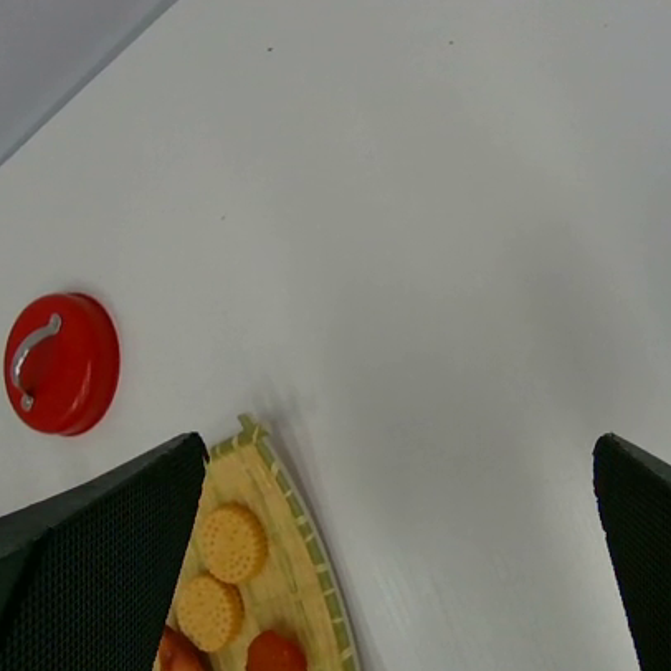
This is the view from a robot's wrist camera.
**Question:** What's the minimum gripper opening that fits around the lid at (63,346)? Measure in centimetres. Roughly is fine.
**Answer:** Roughly 8 cm

